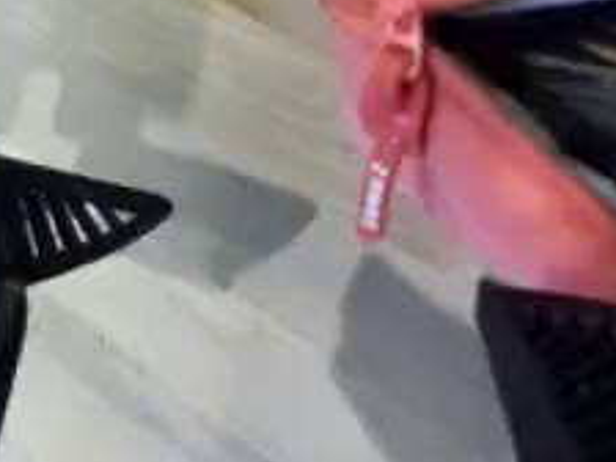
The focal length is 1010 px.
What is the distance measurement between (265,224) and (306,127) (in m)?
0.038

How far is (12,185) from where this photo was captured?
0.863 ft

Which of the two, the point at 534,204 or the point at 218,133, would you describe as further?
the point at 218,133

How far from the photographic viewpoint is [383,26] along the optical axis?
237 millimetres

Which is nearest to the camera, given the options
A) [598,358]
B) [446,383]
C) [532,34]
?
[598,358]

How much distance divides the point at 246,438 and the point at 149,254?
0.079 meters

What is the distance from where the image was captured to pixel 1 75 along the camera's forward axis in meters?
0.415

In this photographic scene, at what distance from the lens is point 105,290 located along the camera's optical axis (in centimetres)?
39.2

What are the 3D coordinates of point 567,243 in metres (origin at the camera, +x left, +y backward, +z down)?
(-0.059, -0.237, 0.003)

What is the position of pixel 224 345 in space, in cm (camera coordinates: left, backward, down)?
(3.1, -37.0, 4.2)

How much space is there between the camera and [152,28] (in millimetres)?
382

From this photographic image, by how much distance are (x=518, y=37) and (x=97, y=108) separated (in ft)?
0.600

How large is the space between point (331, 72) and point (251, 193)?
0.052m

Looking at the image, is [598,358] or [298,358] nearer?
[598,358]

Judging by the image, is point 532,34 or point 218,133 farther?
point 218,133

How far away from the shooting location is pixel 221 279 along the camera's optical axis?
14.56 inches

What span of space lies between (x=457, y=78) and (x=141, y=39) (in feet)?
0.598

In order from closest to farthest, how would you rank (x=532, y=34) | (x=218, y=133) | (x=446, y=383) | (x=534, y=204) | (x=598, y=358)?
(x=598, y=358), (x=534, y=204), (x=532, y=34), (x=446, y=383), (x=218, y=133)

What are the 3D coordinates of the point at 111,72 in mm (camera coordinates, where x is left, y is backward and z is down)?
(78, -390, -62)

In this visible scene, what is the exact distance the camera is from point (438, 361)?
335mm

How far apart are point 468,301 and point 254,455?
9.8 centimetres

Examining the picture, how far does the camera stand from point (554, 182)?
0.235 meters

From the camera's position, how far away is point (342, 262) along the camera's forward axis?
349 millimetres
